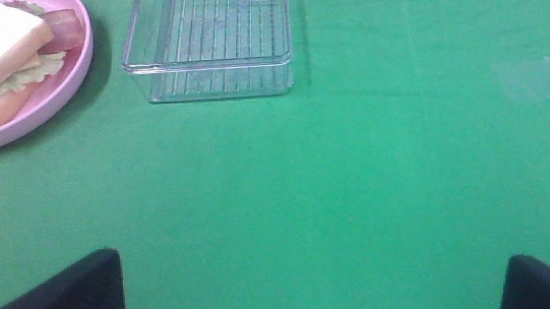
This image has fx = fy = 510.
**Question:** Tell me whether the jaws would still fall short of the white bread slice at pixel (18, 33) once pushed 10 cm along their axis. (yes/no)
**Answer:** Yes.

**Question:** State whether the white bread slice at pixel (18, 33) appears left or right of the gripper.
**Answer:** Left.

